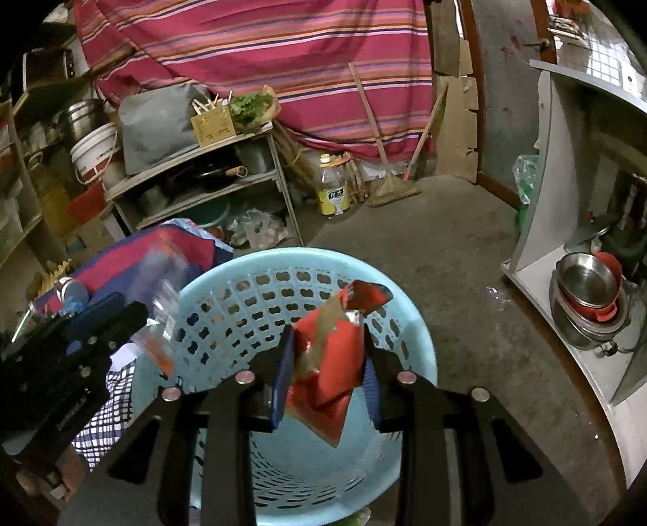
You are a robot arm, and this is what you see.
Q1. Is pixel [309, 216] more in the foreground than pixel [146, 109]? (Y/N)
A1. N

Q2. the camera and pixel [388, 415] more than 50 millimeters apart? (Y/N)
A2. Y

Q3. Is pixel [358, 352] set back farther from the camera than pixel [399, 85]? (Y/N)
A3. N

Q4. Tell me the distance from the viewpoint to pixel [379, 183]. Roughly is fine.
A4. 1336 millimeters

